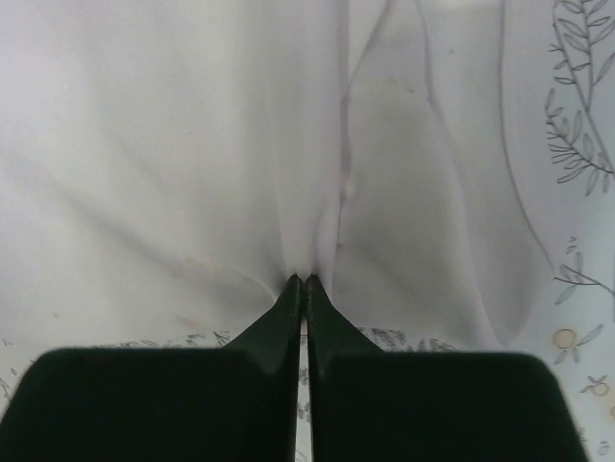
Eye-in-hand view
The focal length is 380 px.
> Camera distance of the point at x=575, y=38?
11.7 centimeters
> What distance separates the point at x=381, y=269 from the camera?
14.8 centimeters
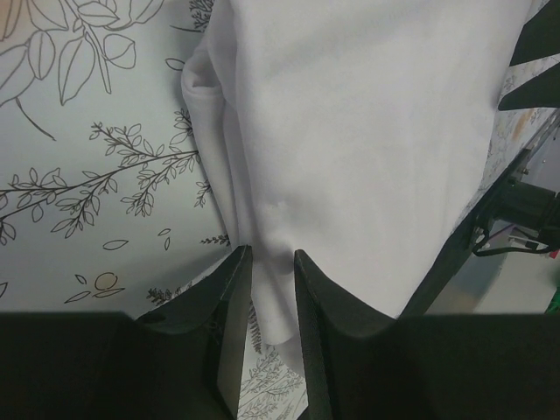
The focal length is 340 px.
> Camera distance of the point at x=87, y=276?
11.3 centimeters
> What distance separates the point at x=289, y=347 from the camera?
20.1 centimeters
